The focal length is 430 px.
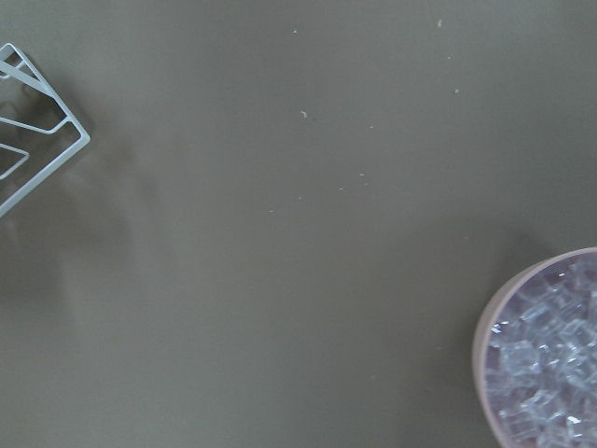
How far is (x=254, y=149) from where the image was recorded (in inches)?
17.37

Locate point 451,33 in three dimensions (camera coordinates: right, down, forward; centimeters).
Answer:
(15.3, -19.4, 43.5)

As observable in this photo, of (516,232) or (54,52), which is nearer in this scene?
(516,232)

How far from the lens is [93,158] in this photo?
1.473 ft

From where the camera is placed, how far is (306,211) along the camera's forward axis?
0.437m

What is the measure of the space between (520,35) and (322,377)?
39.4 centimetres

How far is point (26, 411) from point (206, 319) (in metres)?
0.210

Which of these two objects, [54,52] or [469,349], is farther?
[54,52]

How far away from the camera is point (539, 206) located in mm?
426

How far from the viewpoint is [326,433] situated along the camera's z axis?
0.430m

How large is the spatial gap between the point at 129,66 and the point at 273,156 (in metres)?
0.178

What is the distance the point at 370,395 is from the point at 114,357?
26.1 centimetres

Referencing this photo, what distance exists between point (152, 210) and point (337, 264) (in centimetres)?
19.6

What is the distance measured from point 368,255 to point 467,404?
0.571ft

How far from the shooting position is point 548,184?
42.6cm

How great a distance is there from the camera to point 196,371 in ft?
1.434

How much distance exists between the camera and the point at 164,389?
0.438 m

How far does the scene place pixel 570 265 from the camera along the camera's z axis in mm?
360

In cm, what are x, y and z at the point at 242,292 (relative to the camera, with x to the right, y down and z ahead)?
(-5.6, 6.7, 43.7)

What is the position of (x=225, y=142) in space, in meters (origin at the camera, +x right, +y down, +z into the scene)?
(-0.075, -0.086, 0.443)
